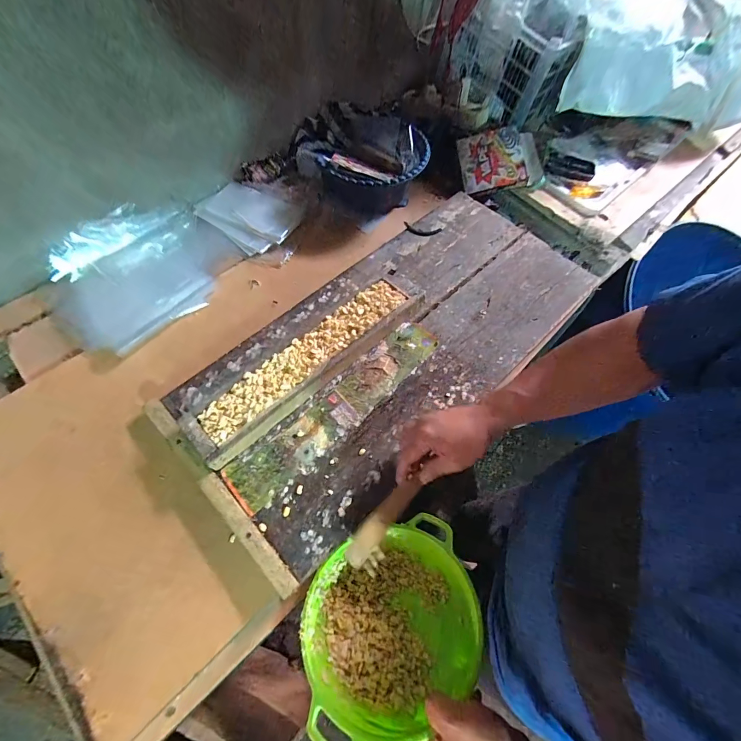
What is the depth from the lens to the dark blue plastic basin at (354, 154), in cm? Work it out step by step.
Edge pixels: (296, 134), (407, 198)
Real size across the view ~ 28.7 cm
Size in pixels = sqrt((407 - 296)**2 + (198 - 134)**2) = 128 px
Focal length ~ 350 px
Distance from the camera = focal length * real size / size in pixels = 350 * 28.7 / 128 = 78.5 cm
